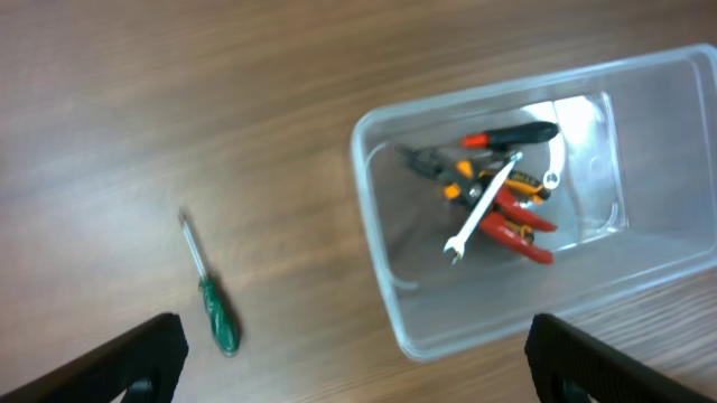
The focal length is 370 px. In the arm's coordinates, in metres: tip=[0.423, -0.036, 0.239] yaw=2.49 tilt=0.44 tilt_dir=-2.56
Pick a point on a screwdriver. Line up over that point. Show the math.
Screwdriver: at (225, 328)
Spot straight below the gripper: (316, 226)
Error right in the picture: about -0.080 m
Error up in the picture: about -0.088 m
Picture right, in the arm's axes = (cos(yaw), sin(yaw)) = (cos(2.49), sin(2.49)) = (-0.795, 0.606)
Picture up, in the arm's axes = (-sin(yaw), cos(yaw)) = (-0.606, -0.795)
Move = error right * picture right + error up * picture up = -0.080 * (-0.795, 0.606) + (-0.088) * (-0.606, -0.795) = (0.117, 0.021) m
New position = tip + move = (0.423, -0.036) + (0.117, 0.021) = (0.540, -0.015) m
Length of the move = sqrt(0.117^2 + 0.021^2) = 0.119 m
Lined up before the move (within 0.02 m)? 0.119 >= 0.02, so no
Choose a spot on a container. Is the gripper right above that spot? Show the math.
Container: at (625, 161)
Spot straight below the gripper: (316, 226)
Error right in the picture: about 0.335 m
Error up in the picture: about 0.070 m
Picture right, in the arm's axes = (cos(yaw), sin(yaw)) = (cos(2.49), sin(2.49)) = (-0.795, 0.606)
Picture up, in the arm's axes = (-sin(yaw), cos(yaw)) = (-0.606, -0.795)
Move = error right * picture right + error up * picture up = 0.335 * (-0.795, 0.606) + 0.070 * (-0.606, -0.795) = (-0.309, 0.147) m
New position = tip + move = (0.423, -0.036) + (-0.309, 0.147) = (0.114, 0.111) m
Length of the move = sqrt((-0.309)^2 + 0.147^2) = 0.342 m
Lined up (within 0.02 m)? 0.342 >= 0.02, so no
